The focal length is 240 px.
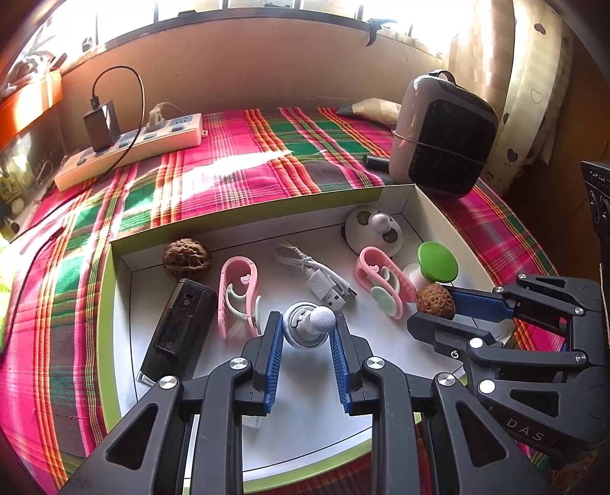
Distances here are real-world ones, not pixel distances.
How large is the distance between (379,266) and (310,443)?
0.381 feet

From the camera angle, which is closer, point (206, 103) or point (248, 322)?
point (248, 322)

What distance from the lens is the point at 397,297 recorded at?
0.435 feet

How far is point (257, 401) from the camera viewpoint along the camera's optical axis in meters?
0.066

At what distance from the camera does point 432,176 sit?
8.35 inches

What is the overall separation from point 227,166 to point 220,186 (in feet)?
0.120

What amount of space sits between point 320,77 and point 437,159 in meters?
0.356

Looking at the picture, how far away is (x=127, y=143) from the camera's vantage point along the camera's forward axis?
0.218 metres

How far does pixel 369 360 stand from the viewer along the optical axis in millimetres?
78

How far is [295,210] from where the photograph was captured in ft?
0.518

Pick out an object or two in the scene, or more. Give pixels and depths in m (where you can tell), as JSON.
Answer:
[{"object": "white USB cable", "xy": [320, 277]}, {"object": "power strip", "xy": [150, 146], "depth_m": 0.230}, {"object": "round panda toy", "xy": [374, 230], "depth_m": 0.162}]

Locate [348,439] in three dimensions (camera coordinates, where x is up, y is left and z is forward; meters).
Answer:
(-0.096, -0.023, 0.096)

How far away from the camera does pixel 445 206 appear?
0.770 feet

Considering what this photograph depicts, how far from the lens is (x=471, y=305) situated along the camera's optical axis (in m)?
0.121

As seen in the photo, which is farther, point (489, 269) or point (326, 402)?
point (489, 269)

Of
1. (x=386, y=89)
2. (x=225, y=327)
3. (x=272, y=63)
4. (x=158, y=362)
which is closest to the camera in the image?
(x=158, y=362)

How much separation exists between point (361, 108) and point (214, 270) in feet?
1.291

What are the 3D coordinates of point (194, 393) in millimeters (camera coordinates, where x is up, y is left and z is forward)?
(-46, 38, 64)
